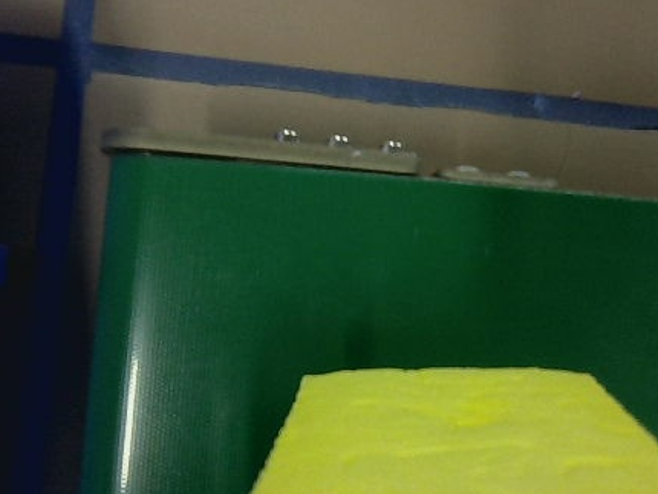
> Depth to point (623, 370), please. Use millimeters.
180 mm.
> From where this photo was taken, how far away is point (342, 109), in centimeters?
24.9 cm.
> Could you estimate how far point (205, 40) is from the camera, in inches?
9.8 in.
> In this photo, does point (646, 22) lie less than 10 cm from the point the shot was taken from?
No.
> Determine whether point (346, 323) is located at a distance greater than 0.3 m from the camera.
No.
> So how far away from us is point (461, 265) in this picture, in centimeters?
17.8 cm.
